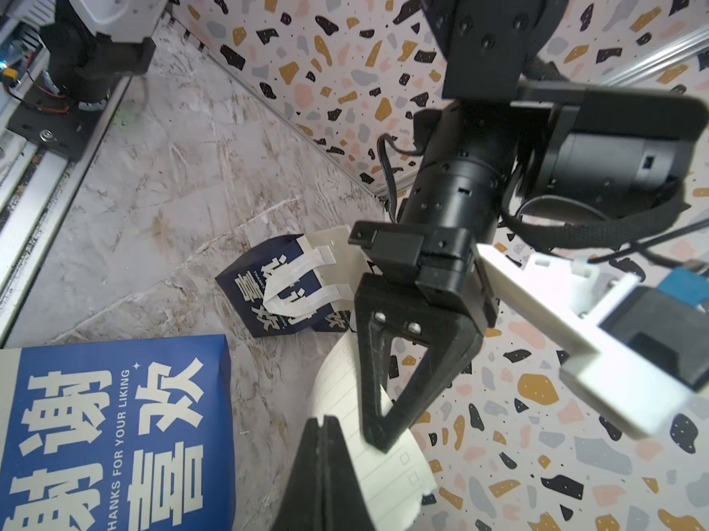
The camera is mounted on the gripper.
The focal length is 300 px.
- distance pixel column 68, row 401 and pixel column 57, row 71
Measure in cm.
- 35.8 cm
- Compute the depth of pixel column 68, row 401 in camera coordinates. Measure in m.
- 0.269 m
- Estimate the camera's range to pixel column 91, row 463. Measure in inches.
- 10.3 in
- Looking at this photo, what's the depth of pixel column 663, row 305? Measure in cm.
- 13.0 cm
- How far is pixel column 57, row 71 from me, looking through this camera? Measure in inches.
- 12.6 in
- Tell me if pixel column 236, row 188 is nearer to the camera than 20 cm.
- no
